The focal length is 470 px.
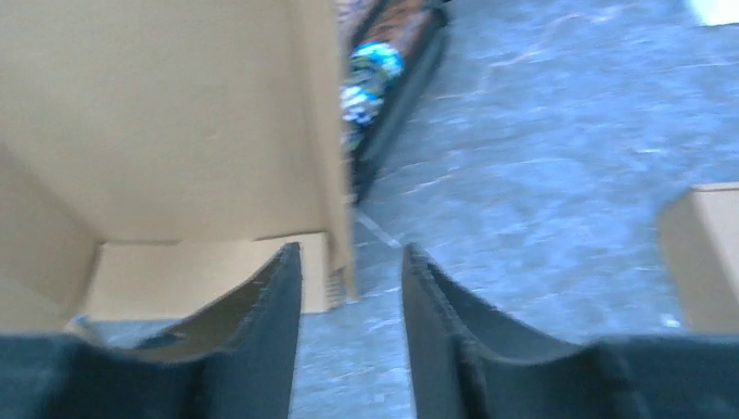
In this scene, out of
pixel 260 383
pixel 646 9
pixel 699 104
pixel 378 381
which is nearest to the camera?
pixel 260 383

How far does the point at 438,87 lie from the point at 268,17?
27.3 cm

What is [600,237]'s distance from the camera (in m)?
0.37

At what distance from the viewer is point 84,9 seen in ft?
0.60

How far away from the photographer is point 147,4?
0.600ft

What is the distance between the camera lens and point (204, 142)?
258 millimetres

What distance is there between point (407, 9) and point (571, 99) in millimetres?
172

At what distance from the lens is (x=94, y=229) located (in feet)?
1.10

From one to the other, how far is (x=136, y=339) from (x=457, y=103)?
12.90 inches

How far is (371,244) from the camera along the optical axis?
36.6 centimetres

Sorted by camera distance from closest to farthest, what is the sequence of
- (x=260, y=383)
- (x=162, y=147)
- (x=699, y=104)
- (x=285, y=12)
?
(x=260, y=383), (x=285, y=12), (x=162, y=147), (x=699, y=104)

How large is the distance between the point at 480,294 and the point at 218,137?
0.21 m

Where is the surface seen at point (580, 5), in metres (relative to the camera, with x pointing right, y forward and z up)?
(0.221, 0.492, 0.214)

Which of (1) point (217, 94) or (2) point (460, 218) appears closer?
(1) point (217, 94)

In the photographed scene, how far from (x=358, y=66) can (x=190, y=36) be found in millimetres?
185

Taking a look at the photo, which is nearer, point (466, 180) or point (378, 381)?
point (378, 381)

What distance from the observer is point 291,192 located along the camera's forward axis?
1.004 ft

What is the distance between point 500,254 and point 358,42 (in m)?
0.20

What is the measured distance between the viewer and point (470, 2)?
49.3cm

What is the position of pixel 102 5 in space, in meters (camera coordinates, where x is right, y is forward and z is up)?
(-0.107, 0.182, 0.082)

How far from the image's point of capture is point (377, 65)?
363 mm

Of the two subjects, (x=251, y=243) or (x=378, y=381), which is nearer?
(x=378, y=381)

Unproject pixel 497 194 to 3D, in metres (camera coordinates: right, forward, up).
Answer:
(0.105, 0.387, 0.012)
